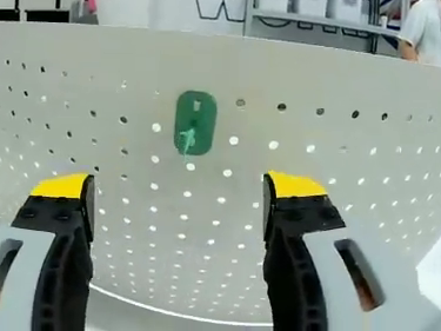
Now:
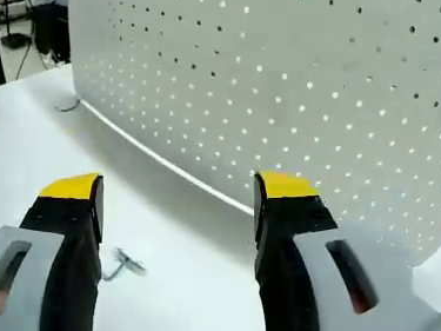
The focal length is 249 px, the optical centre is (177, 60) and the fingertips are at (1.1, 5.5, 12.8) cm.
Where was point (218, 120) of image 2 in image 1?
[144, 244]
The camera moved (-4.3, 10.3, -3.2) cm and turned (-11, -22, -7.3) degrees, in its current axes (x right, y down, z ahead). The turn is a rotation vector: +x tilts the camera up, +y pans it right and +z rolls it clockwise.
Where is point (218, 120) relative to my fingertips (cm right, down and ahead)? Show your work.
In image 1: (144, 244)
Lens distortion: too large to triangulate
Depth ≈ 28.1 cm
Right of the camera ≈ 4.7 cm
Down from the camera ≈ 7.0 cm
Offset = (right, down, depth) - fingertips = (4.7, 7.0, 28.1) - (1.1, 5.5, 12.8) = (3.6, 1.5, 15.3) cm
Would the fingertips close on that exact spot? no
